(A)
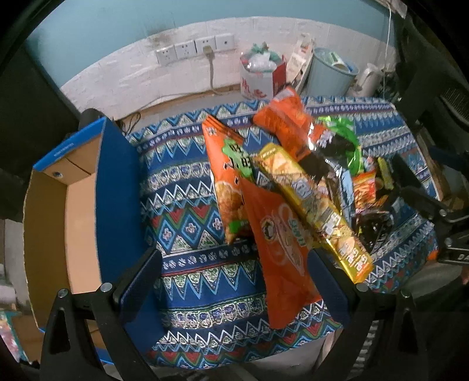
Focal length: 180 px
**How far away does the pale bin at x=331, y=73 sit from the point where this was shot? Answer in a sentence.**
From the viewpoint of this photo, the pale bin at x=331, y=73 is 55.4 cm away.

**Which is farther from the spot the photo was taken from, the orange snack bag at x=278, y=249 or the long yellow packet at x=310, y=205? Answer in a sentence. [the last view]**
When the orange snack bag at x=278, y=249 and the long yellow packet at x=310, y=205 are compared by camera distance, the farther is the long yellow packet.

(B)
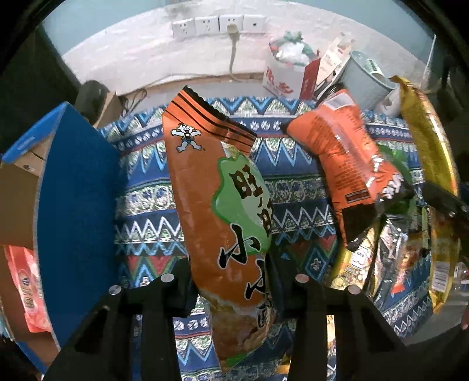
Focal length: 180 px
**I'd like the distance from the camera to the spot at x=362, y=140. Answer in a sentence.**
From the viewpoint of this photo, the spot at x=362, y=140 is 11.9 cm away.

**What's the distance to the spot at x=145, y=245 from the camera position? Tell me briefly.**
The spot at x=145, y=245 is at a depth of 15.7 cm.

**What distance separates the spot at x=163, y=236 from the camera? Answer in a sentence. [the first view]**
The estimated depth of the spot at x=163, y=236 from the camera is 23.1 cm.

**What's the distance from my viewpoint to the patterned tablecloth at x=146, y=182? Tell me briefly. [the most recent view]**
The depth of the patterned tablecloth at x=146, y=182 is 17.2 cm.

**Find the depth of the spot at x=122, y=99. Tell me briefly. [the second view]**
The depth at the spot at x=122, y=99 is 66.8 cm.

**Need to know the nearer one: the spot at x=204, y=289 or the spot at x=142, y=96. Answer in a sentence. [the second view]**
Of the two, the spot at x=204, y=289 and the spot at x=142, y=96, the one nearest the camera is the spot at x=204, y=289.

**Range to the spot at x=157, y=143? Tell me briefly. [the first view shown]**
The depth at the spot at x=157, y=143 is 28.2 cm.

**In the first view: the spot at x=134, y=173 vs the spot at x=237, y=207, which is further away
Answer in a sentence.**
Measured from the camera, the farther of the spot at x=134, y=173 and the spot at x=237, y=207 is the spot at x=134, y=173.

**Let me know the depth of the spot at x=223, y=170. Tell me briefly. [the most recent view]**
The spot at x=223, y=170 sits 8.6 cm from the camera.

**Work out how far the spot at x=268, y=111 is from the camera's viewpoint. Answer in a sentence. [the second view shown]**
The distance between the lens and the spot at x=268, y=111 is 19.6 cm.

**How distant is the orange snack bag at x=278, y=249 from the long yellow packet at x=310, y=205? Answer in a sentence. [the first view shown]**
From the long yellow packet at x=310, y=205 to the orange snack bag at x=278, y=249 it is 7.3 cm.

